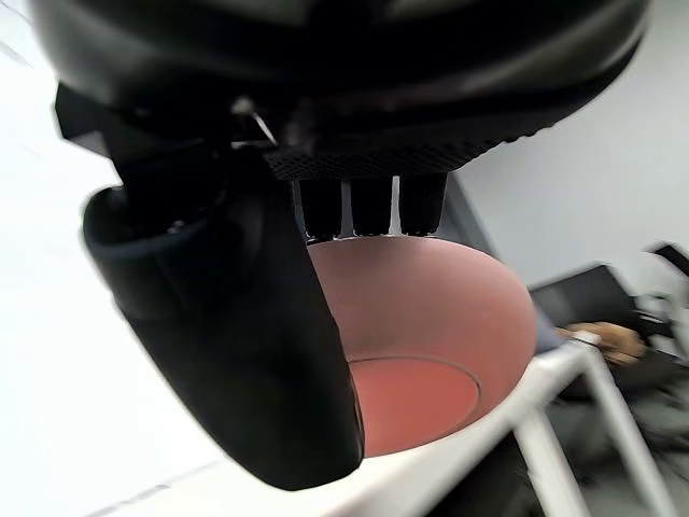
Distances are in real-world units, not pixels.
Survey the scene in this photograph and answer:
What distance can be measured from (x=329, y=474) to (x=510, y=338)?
0.079 metres

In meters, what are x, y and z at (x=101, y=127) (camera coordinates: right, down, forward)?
(-0.038, -0.021, 0.050)

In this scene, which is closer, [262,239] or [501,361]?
[262,239]

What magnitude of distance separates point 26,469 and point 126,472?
0.488 feet

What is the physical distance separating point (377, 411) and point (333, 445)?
0.188ft

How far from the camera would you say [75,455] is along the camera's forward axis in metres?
0.558

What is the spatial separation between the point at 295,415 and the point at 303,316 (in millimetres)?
21

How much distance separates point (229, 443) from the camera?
6.9 centimetres

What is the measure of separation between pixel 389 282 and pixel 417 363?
0.095ft

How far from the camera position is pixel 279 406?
0.064 metres

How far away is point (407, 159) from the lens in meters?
0.076

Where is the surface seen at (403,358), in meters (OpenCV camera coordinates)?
(0.017, 0.030, 0.105)

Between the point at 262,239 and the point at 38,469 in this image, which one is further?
the point at 38,469

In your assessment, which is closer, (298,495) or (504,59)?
(504,59)

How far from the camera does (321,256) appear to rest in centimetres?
10.7

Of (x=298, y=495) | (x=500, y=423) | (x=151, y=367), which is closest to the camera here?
(x=298, y=495)

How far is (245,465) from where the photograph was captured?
0.073m

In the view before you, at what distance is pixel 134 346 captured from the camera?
685 millimetres

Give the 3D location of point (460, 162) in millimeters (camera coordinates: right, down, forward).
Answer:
(27, -26, 81)

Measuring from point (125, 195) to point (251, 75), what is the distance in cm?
2.7

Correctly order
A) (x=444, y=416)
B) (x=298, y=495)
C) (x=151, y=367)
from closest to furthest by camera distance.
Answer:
(x=444, y=416) → (x=298, y=495) → (x=151, y=367)

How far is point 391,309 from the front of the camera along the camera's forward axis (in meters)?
0.103

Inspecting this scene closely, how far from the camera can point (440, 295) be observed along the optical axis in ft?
0.350
